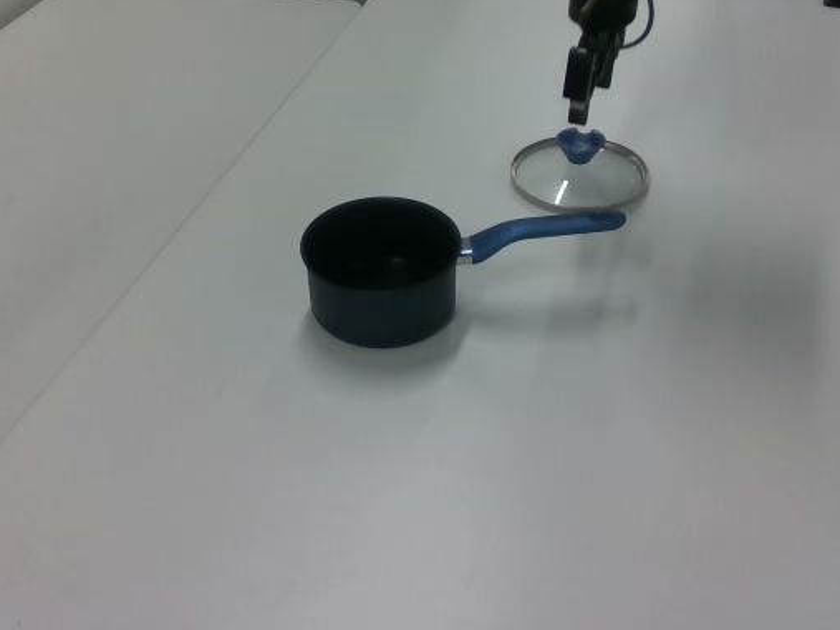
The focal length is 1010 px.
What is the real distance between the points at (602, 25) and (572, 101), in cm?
9.4
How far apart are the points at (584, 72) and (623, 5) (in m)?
0.081
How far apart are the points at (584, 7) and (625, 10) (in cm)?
4.4
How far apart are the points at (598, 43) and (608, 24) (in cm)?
2.5
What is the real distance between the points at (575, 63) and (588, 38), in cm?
3.5
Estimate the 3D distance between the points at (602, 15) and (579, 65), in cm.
5.8
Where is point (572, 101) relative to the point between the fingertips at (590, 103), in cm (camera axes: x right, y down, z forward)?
-3.5, 0.5, -5.6
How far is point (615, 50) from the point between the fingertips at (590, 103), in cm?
6.9
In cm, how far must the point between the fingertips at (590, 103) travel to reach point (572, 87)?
7.3
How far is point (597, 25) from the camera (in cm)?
111.2
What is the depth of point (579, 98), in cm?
113.3
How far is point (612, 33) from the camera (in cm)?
115.9
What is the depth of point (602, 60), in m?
1.141
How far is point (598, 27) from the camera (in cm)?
111.2
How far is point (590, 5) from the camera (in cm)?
110.2
